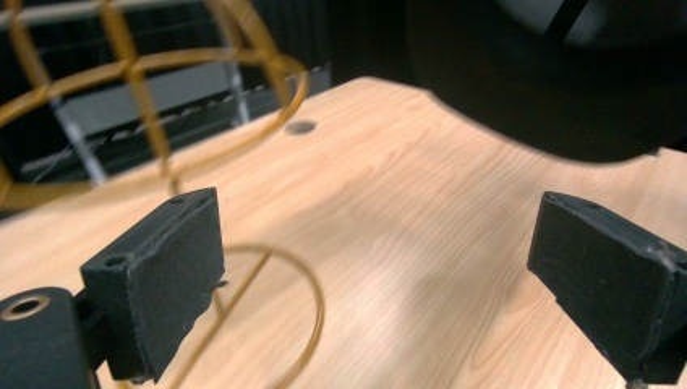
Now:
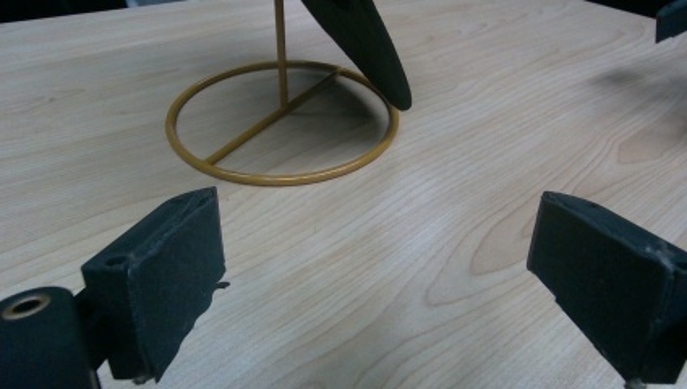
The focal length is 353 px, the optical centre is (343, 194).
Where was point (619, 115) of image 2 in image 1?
[506, 251]
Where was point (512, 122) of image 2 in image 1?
[420, 281]
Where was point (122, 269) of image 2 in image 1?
on the gripper
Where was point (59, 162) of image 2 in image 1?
out of view
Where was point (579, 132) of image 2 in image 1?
[475, 280]
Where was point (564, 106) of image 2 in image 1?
[462, 249]
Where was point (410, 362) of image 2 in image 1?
out of view
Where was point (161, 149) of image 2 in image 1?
out of view
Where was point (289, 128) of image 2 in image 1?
[229, 339]
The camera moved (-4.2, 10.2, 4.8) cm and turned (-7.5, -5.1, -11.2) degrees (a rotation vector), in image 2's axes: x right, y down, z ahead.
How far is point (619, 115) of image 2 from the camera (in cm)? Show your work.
In image 1: (506, 251)
Lens distortion: small
Corrected for the turn = (506, 251) rotated by (7.5, 5.1, 11.2) degrees = (532, 240)
Disparity in y = 240 - 115 = 125 px
Pixels from centre = 240 - 194 = 46 px
Depth = (focal length × move down - pixels from centre × move ahead) / disparity = (353 × 10.2 - 46 × 4.8) / 125 = (3600.6 - 220.8) / 125 = 3379.8 / 125 = 27.0 cm
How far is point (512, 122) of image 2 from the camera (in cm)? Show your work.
In image 1: (420, 281)
Lens distortion: small
Corrected for the turn = (420, 281) rotated by (7.5, 5.1, 11.2) degrees = (437, 251)
Disparity in y = 251 - 122 = 129 px
Pixels from centre = 251 - 194 = 57 px
Depth = (focal length × move down - pixels from centre × move ahead) / disparity = (353 × 10.2 - 57 × 4.8) / 129 = (3600.6 - 273.6) / 129 = 3327 / 129 = 25.8 cm
